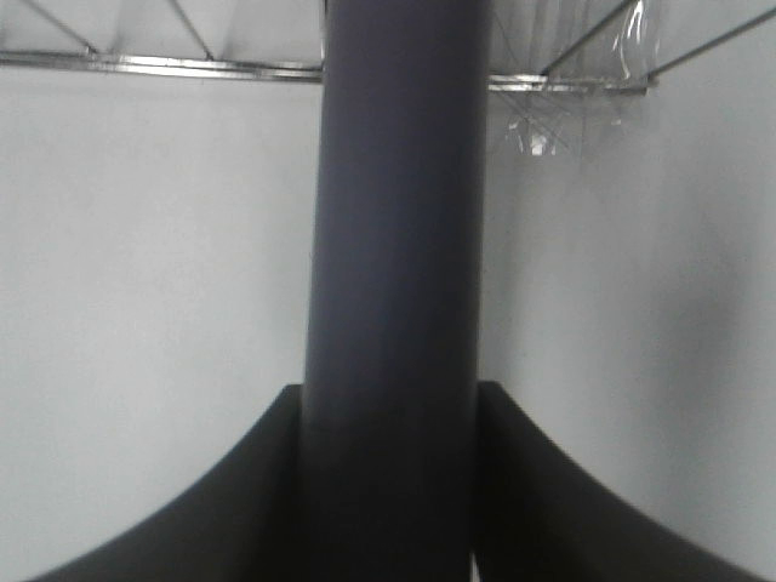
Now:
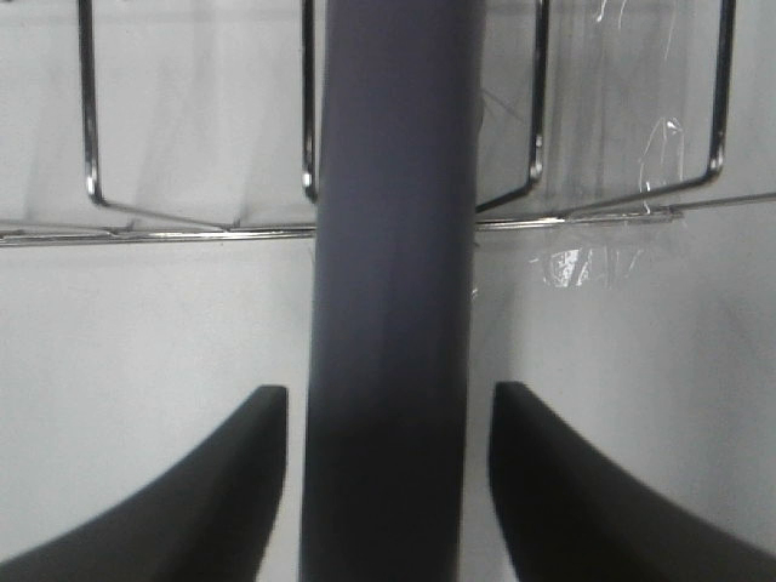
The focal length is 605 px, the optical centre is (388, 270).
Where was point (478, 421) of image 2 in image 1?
hidden
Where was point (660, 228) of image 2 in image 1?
[633, 97]
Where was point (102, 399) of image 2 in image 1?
[72, 227]
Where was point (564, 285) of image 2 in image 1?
[539, 148]
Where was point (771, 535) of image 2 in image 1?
[711, 403]
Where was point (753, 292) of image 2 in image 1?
[713, 168]
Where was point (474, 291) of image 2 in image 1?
hidden
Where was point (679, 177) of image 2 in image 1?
[655, 49]
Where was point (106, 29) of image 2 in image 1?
out of view
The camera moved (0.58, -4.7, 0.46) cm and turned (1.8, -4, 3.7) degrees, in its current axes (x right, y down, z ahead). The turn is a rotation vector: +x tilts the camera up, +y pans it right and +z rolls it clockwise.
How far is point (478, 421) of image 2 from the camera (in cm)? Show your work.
Match in image 1: hidden, so can't triangulate
Depth by eye ≈ 22.0 cm
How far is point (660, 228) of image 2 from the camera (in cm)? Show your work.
Match in image 1: (633, 97)
Lens distortion: small
With the camera's turn undone = (633, 97) rotated by (-1.8, 4, -3.7) degrees = (670, 95)
Parallax in y = 95 − 228 = -133 px
Pixels from centre = 95 − 270 = -175 px
Depth = (focal length × move down − pixels from centre × move ahead) / parallax = (605 × (-4.7) − (-175) × 0.46) / (-133) = (-2843.5 − (-80.5)) / (-133) = -2763 / (-133) = 20.8 cm
